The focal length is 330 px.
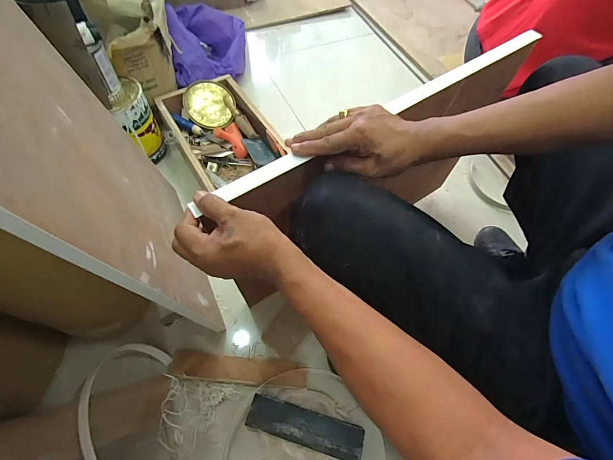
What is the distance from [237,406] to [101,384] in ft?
0.861

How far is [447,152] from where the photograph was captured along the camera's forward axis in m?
0.390

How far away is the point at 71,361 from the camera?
68.3 centimetres

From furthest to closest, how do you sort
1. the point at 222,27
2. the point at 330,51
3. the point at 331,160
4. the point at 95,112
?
1. the point at 330,51
2. the point at 222,27
3. the point at 95,112
4. the point at 331,160

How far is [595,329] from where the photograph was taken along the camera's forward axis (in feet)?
0.875

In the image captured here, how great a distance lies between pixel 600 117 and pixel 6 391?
91.3 centimetres

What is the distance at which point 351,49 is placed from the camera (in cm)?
129.9

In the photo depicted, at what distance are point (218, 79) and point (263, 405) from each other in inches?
35.91

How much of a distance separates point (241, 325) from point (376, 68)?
3.510 feet

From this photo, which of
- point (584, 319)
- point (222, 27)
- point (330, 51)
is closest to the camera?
point (584, 319)

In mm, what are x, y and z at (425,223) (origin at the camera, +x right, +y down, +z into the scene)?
(136, -7, 371)

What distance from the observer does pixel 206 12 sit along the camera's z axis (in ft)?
3.746

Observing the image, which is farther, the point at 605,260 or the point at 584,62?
the point at 584,62

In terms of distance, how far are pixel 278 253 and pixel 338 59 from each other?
1.194m

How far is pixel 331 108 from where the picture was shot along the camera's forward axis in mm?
1253

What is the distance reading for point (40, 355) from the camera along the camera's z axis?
59.8cm

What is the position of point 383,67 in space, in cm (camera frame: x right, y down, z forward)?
(29.6, -62.6, 125.4)

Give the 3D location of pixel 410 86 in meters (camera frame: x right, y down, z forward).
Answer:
(0.398, -0.551, 1.253)

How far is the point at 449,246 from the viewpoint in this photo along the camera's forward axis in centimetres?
35.8

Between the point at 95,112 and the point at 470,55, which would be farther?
the point at 470,55

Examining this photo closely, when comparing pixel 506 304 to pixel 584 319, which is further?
pixel 506 304

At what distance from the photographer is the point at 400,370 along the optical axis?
0.278 metres

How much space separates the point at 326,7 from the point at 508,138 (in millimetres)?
1371
